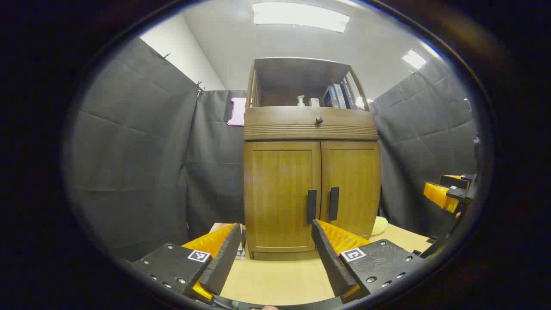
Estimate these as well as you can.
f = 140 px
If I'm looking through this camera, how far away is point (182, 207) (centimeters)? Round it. 87 cm
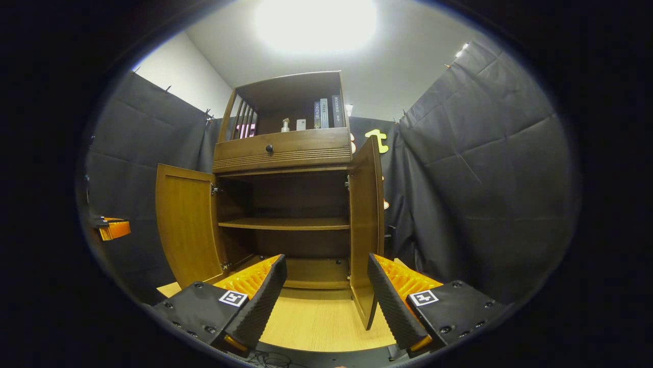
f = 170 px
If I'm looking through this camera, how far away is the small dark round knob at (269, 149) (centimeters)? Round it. 54 cm
